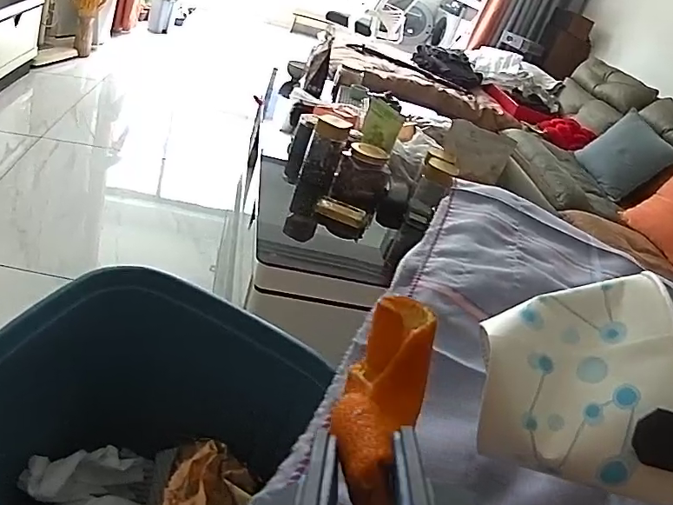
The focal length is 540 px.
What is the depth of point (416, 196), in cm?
103.9
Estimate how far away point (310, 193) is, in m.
1.044
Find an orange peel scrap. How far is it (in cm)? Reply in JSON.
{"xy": [382, 397], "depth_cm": 13.6}
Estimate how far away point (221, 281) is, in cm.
134.8
